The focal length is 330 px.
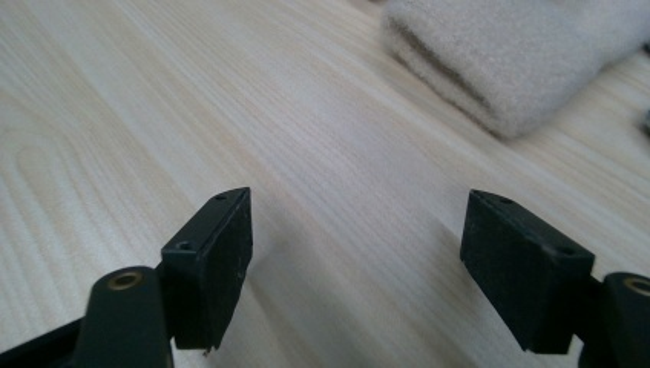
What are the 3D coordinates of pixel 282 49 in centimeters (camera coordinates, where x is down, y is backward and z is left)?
(-6.1, -15.1, 1.9)

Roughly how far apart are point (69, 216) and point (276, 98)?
8.8 centimetres

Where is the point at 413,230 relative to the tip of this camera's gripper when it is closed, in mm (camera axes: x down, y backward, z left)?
(9, 0, -21)

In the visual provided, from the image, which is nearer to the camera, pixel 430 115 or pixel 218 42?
pixel 430 115

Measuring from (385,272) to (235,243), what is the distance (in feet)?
0.170

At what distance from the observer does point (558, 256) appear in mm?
61

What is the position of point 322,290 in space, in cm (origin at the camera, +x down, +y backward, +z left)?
(3.4, -10.5, 0.1)

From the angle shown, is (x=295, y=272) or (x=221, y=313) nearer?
(x=221, y=313)

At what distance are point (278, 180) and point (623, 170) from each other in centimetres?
12.4

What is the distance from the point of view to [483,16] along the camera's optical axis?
0.130 metres

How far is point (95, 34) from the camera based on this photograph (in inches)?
6.27

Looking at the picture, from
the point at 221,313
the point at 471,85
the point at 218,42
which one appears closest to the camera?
the point at 221,313

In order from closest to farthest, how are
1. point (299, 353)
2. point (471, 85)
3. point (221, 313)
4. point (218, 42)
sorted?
1. point (221, 313)
2. point (299, 353)
3. point (471, 85)
4. point (218, 42)

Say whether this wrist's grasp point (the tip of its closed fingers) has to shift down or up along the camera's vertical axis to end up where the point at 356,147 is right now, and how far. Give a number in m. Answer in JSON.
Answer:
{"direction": "up", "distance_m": 0.020}

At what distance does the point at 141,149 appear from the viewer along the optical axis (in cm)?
13.0

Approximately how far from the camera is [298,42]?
0.152 metres

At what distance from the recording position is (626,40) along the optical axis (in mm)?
146

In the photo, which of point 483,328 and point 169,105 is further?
point 169,105

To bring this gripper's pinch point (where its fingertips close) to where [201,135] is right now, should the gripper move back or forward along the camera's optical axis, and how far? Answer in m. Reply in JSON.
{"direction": "forward", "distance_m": 0.019}

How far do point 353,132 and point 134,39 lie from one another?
116mm

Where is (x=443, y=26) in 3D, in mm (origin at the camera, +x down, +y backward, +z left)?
(-60, -126, -45)

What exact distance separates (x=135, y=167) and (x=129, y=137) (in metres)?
0.015

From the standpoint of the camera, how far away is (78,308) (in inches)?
4.11

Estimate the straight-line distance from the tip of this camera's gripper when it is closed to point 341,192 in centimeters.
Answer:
0.8

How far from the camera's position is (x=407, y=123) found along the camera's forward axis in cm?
13.1

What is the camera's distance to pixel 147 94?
14.2 cm

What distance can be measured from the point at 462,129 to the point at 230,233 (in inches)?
3.85
